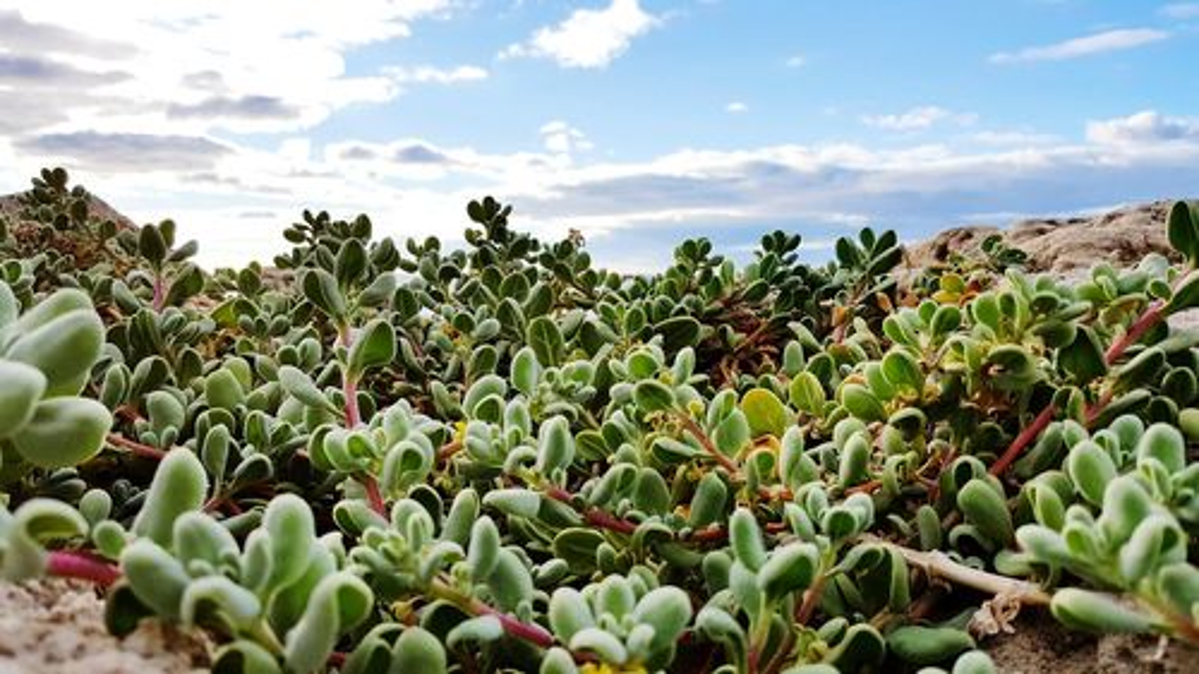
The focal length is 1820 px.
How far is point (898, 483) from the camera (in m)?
0.544
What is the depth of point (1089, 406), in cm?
56.0
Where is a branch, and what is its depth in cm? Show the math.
Position in the image: (969, 574)
Endpoints: (864, 538), (1049, 600)
Size in pixels = √((1049 - 864)² + (600 - 538)²) = 195 px
True size ≈ 5.3 cm
Depth = focal length · true size / size in pixels = 1820 · 5.3 / 195 = 49.5 cm
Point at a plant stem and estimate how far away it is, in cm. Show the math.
Position in the image: (356, 423)
Endpoints: (339, 327), (380, 514)
Size in pixels = √((380 - 339)² + (514 - 327)²) = 191 px
True size ≈ 6.0 cm
Depth = focal length · true size / size in pixels = 1820 · 6.0 / 191 = 57.2 cm
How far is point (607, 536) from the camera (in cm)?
53.7
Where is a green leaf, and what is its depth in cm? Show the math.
Position in the image: (63, 432)
Endpoints: (15, 447), (111, 416)
Size in pixels = √((111 - 15)² + (447 - 416)²) = 101 px
True size ≈ 2.3 cm
Depth = focal length · true size / size in pixels = 1820 · 2.3 / 101 = 41.4 cm
